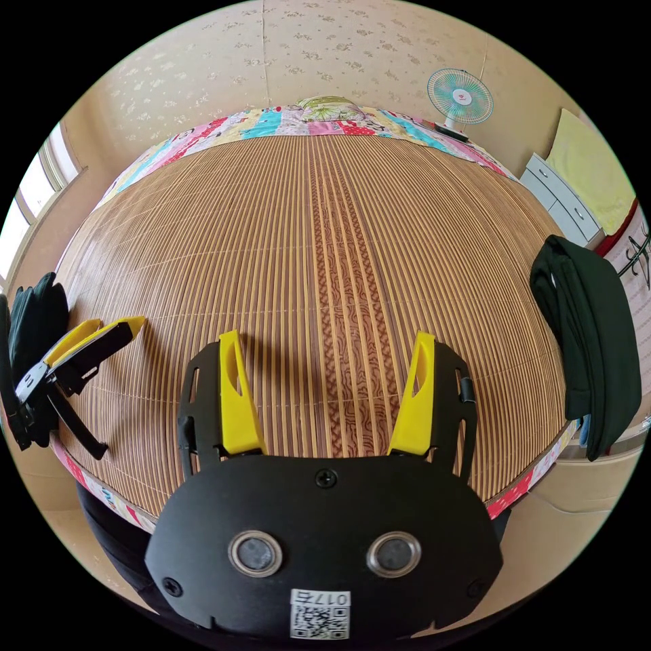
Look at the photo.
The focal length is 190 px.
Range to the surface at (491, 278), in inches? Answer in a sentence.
The estimated depth of the surface at (491, 278) from the camera is 9.2 in.
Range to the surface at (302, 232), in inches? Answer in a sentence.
The estimated depth of the surface at (302, 232) from the camera is 9.5 in.
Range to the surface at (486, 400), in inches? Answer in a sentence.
The estimated depth of the surface at (486, 400) from the camera is 6.6 in.
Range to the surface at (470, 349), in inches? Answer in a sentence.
The estimated depth of the surface at (470, 349) from the camera is 7.5 in.
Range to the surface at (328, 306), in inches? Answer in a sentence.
The estimated depth of the surface at (328, 306) from the camera is 7.9 in.
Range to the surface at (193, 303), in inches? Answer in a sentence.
The estimated depth of the surface at (193, 303) from the camera is 7.7 in.
